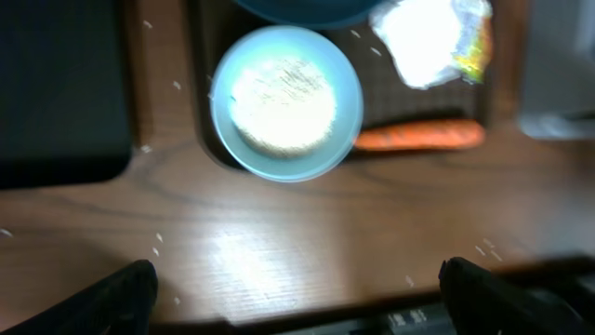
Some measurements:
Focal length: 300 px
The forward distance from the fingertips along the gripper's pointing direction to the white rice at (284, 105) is 201 mm.
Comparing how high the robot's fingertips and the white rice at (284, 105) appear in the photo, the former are lower.
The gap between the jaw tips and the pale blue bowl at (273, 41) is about 202 mm.
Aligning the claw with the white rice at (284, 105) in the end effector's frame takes 14 mm left and 2 mm up.
